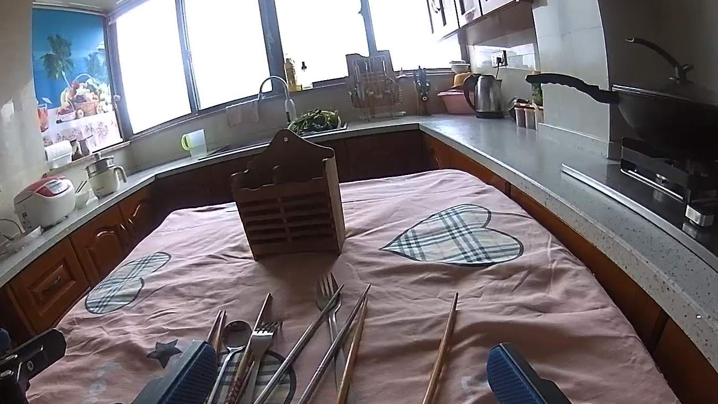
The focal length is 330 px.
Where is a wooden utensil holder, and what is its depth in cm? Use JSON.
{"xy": [289, 203], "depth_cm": 44.6}
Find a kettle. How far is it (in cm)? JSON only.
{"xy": [488, 105], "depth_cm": 136.5}
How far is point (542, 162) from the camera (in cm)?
58.5
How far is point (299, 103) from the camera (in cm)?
186.1
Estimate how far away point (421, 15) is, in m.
1.701
